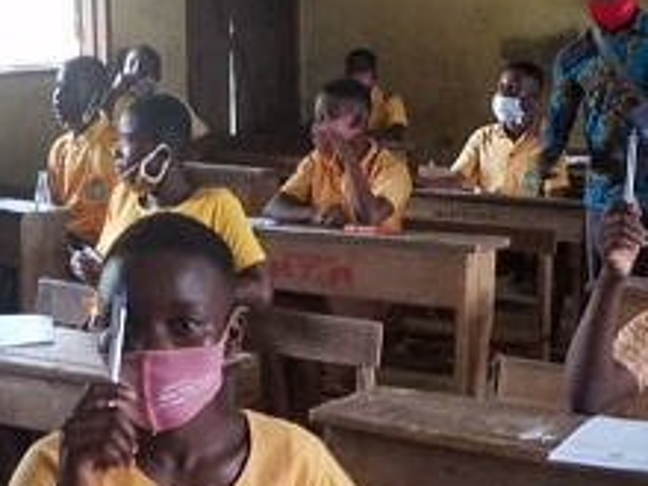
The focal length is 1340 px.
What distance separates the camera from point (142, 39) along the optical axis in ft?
26.4

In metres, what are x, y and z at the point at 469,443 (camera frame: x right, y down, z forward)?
(0.25, 0.35, 2.33)

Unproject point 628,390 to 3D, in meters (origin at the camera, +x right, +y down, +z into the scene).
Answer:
(0.58, 0.28, 2.57)

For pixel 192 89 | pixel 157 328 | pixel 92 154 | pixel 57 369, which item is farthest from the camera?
pixel 192 89

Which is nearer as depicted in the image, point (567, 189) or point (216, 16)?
point (567, 189)

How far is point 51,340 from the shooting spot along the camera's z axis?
3.18m

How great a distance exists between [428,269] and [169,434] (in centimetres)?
274

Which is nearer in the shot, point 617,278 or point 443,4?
point 617,278

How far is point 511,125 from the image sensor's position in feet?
20.2

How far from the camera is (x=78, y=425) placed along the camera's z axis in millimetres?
1366

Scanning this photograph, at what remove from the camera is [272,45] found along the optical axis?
31.5 ft

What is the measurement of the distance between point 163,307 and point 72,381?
144cm

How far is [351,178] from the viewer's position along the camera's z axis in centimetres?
481

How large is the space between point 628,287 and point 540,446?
1.38 metres

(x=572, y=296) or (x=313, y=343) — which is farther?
(x=572, y=296)

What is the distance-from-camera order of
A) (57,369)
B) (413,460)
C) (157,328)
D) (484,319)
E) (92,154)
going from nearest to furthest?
(157,328) < (413,460) < (57,369) < (484,319) < (92,154)

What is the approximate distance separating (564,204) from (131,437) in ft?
13.5

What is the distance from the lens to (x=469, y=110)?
9.32 meters

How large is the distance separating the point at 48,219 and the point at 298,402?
1326 mm

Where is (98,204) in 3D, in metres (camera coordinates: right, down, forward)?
(-0.90, -0.15, 5.29)

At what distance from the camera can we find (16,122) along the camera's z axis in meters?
7.19

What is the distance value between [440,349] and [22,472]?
4259mm

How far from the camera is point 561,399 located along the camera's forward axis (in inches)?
117
